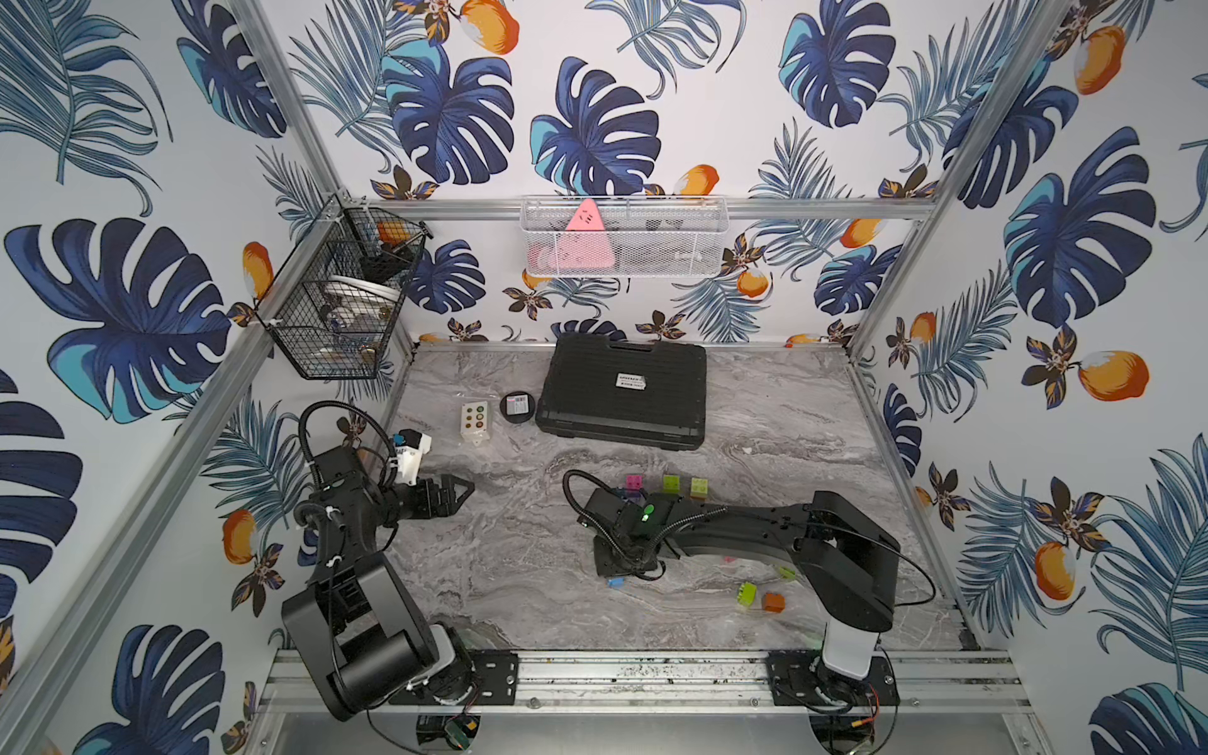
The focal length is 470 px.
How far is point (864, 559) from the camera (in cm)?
53.4
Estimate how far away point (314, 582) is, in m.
0.45
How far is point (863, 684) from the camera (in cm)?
63.1
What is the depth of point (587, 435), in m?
1.06
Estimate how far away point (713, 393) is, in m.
1.15
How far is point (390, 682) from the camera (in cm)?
43.3
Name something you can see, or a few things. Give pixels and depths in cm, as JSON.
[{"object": "black wire basket", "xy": [334, 315], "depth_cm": 84.7}, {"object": "black plastic tool case", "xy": [588, 380], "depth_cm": 106.9}, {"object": "aluminium base rail", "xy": [650, 684], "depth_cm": 76.4}, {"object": "green lego brick", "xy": [747, 594], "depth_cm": 82.6}, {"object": "orange lego brick", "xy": [772, 602], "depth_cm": 83.7}, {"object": "black round tape roll", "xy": [517, 408], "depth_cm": 109.0}]
